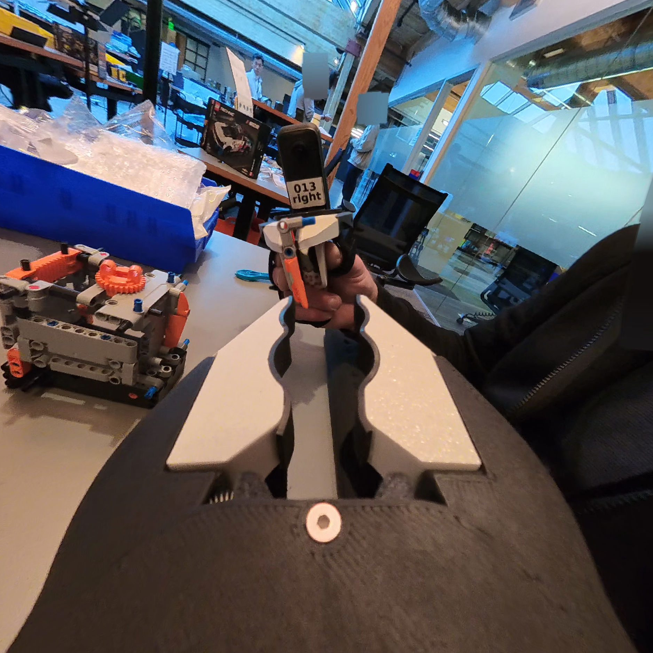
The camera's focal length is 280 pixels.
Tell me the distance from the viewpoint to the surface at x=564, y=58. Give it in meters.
2.95 meters
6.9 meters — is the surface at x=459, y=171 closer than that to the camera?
yes
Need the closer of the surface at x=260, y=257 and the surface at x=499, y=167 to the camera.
the surface at x=260, y=257
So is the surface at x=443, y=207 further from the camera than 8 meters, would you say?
no
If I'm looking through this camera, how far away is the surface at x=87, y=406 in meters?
0.22 meters
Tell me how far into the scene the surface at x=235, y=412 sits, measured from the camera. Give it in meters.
0.07 meters
